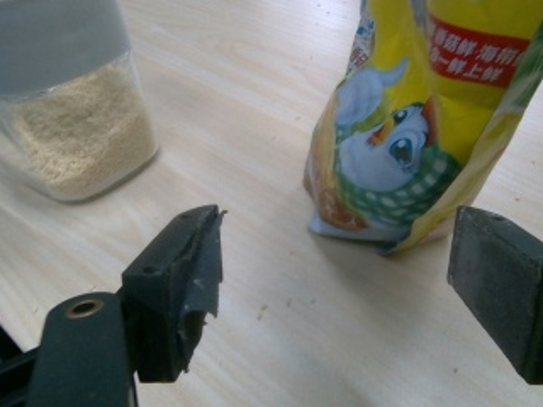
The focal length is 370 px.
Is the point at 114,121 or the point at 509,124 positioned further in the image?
the point at 114,121

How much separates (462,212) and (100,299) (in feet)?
0.299

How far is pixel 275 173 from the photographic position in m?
0.225

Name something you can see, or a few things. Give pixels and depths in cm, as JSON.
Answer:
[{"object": "yellow stand-up pouch", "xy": [425, 119], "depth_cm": 11.2}]

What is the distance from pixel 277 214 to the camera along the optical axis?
0.204 m

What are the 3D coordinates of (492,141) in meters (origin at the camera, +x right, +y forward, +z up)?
(0.060, 0.095, 0.017)

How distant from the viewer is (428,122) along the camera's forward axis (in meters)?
0.110

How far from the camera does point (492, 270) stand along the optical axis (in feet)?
0.258

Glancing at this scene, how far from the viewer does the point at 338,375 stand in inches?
5.71

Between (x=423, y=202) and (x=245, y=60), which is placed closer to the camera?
(x=423, y=202)

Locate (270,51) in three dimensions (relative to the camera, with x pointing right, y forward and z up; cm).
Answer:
(0.0, 33.4, 13.7)

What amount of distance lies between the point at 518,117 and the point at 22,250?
0.223 meters

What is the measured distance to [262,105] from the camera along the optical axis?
0.905 feet

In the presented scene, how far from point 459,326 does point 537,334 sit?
9.9cm

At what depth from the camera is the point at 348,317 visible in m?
0.161

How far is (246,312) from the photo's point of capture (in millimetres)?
166

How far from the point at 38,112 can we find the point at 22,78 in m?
0.020

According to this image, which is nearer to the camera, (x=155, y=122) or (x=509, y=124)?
(x=509, y=124)
